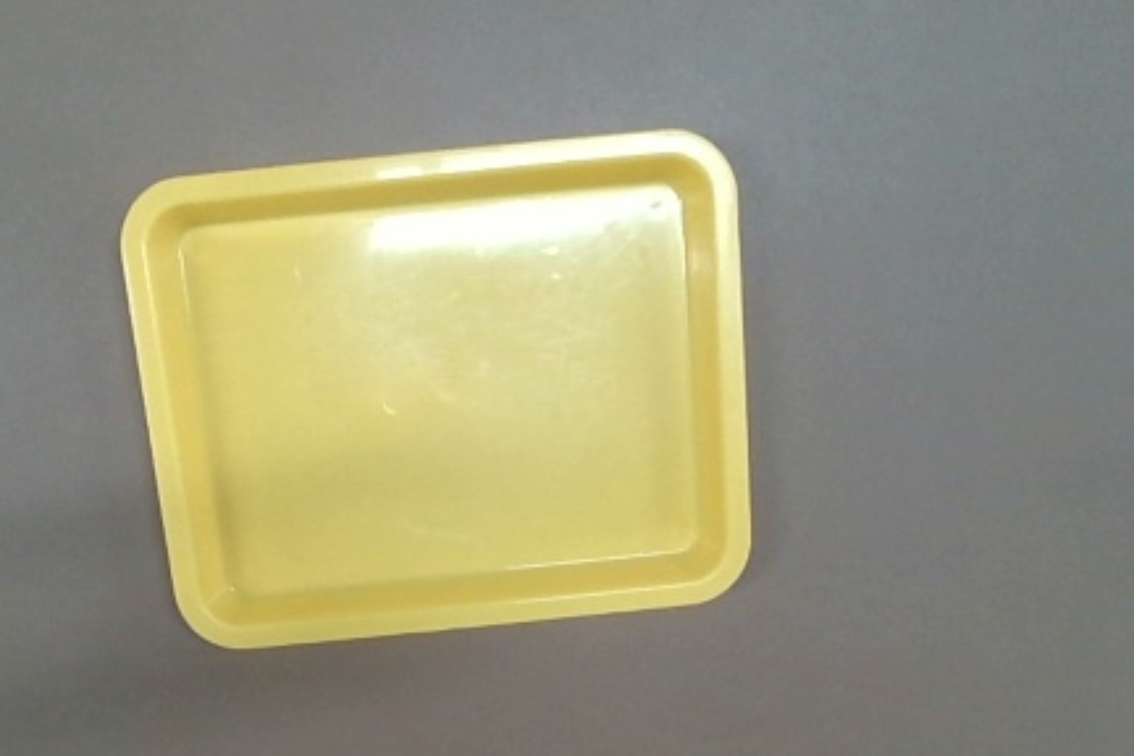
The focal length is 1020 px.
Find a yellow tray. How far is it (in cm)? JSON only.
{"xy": [444, 376], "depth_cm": 58.7}
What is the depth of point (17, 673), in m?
0.62
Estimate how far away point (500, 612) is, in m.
0.59
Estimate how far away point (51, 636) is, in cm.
61.3
